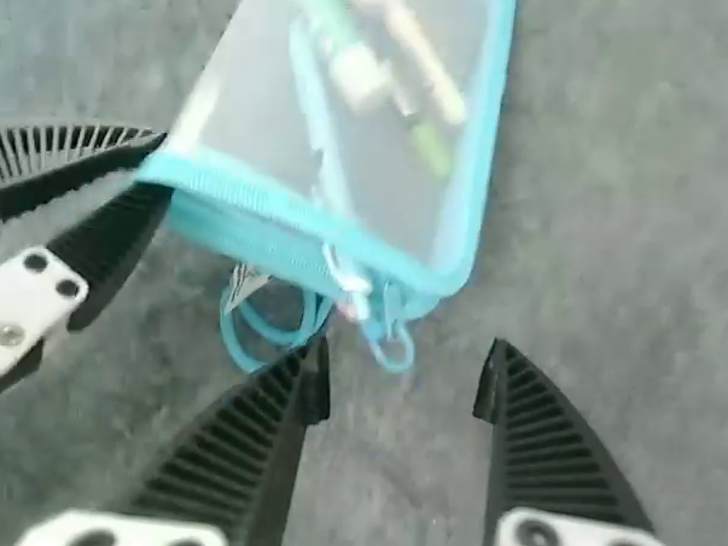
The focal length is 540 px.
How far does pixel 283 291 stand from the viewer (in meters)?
0.269

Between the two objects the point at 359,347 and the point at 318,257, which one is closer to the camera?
the point at 318,257

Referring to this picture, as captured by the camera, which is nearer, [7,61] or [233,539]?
[233,539]

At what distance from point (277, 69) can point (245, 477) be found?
159 millimetres

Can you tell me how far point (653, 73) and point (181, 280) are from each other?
27.1 cm

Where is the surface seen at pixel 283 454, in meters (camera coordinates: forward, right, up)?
(0.100, -0.015, -0.033)

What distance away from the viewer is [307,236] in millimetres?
191

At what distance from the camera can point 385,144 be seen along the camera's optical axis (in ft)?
0.704

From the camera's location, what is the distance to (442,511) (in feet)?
0.880

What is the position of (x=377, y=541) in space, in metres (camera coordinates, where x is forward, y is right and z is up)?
(0.263, 0.006, -0.129)

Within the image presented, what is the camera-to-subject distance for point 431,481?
26.9 cm

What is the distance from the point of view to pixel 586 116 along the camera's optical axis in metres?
0.287

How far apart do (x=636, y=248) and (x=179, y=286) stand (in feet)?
0.773

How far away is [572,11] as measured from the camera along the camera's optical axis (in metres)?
0.292

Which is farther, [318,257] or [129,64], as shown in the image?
[129,64]

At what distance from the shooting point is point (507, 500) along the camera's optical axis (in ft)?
0.271

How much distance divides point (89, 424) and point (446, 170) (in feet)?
0.648

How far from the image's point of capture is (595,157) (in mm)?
286

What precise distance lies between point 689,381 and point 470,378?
120 millimetres

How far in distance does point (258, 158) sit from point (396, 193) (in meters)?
0.054

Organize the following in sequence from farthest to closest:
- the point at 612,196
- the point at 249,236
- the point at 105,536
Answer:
the point at 612,196 > the point at 249,236 > the point at 105,536

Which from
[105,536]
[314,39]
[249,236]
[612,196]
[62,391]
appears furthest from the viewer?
[612,196]

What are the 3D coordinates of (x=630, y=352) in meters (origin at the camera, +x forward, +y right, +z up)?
(0.286, 0.141, -0.042)
